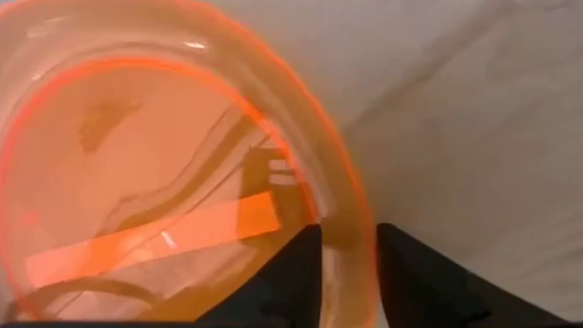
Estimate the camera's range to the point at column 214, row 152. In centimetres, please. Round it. 12 centimetres
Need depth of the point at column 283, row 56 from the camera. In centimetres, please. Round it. 11 centimetres
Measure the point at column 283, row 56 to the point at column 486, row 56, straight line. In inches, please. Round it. 2 inches
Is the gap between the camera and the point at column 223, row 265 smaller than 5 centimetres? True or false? false
